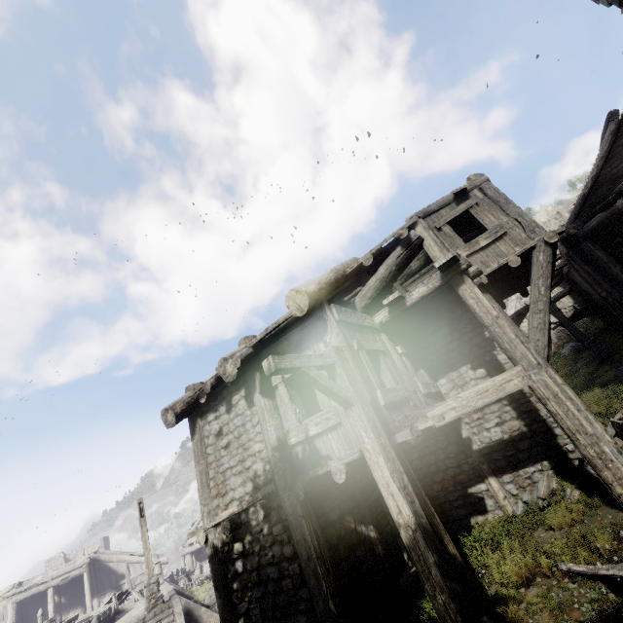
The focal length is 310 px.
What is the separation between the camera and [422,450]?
9359 mm

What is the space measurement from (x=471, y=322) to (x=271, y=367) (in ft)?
24.5

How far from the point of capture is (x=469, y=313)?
916 centimetres

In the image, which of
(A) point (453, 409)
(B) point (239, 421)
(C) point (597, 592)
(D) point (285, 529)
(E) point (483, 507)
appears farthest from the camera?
(E) point (483, 507)

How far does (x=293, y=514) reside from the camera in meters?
5.90

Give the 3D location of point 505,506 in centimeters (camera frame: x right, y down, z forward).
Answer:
(494, 496, 792)

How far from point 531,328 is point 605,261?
692cm

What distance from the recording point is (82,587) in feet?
86.7

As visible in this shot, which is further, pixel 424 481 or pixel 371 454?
pixel 424 481

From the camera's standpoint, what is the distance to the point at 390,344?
8.32 meters

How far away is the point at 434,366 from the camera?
375 inches

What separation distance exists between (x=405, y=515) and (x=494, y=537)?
4.85 metres

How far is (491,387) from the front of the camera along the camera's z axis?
261 inches

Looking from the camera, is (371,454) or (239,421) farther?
(239,421)

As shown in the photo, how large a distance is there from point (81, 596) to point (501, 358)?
3769cm

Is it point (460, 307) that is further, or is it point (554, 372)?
point (460, 307)

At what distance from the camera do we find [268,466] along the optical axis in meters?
6.64

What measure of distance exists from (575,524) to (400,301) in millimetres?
5447

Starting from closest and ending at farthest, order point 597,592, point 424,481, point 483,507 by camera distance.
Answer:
1. point 597,592
2. point 483,507
3. point 424,481

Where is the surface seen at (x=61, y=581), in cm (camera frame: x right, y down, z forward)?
(-1983, 2145, 2473)

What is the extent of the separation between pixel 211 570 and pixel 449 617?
5.55 metres

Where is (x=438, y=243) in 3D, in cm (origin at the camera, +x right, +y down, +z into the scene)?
(322, -172, 790)

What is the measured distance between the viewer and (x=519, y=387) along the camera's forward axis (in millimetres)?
6328
